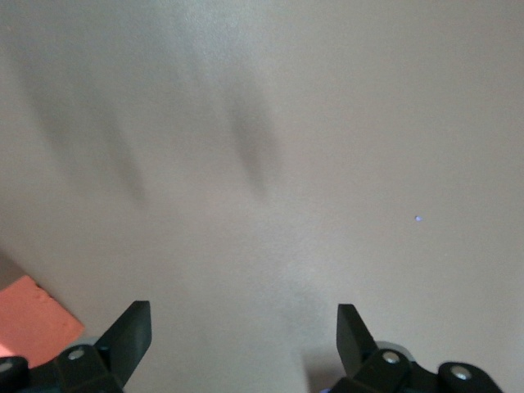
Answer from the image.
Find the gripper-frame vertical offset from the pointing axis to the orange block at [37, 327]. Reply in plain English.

In the end effector frame, the vertical misalignment between the approach axis and the orange block at [37, 327] is 39 mm down.

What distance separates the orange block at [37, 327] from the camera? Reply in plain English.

From the lens, the orange block at [37, 327] is about 235 mm away.

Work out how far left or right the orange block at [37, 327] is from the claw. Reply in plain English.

The side offset from the fingertips to the orange block at [37, 327] works out to 160 mm to the left.

